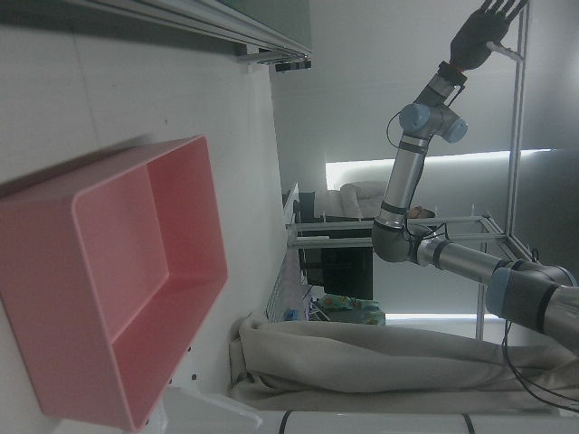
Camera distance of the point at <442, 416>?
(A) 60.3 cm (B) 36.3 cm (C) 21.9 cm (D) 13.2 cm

A

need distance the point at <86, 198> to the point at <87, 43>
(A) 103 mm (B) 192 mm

B

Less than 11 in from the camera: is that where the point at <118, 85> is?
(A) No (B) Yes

A

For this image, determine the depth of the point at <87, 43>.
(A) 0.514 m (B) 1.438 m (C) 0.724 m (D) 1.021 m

A

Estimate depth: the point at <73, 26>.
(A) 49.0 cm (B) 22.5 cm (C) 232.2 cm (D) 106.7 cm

A

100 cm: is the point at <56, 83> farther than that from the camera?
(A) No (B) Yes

A

